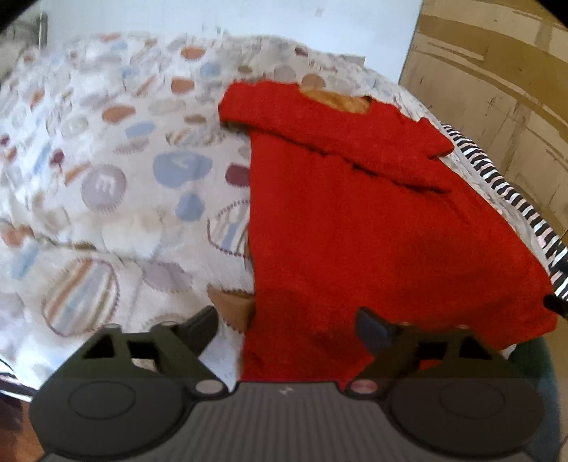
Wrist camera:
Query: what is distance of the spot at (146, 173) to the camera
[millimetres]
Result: 256 mm.
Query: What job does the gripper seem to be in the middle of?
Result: Probably folding or laying out clothing
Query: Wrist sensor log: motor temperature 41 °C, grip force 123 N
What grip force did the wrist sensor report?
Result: 123 N
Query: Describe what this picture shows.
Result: A red garment is spread out on a bed with a spotted, patterned cover, with two dark gripper parts in the foreground.
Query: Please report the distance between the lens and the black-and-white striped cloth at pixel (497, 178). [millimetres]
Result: The black-and-white striped cloth at pixel (497, 178) sits about 567 mm away.
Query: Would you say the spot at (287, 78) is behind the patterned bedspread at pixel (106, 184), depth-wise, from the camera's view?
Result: yep
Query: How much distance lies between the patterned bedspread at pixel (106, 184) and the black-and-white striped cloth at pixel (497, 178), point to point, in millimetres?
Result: I get 883 mm.
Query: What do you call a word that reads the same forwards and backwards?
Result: A palindrome
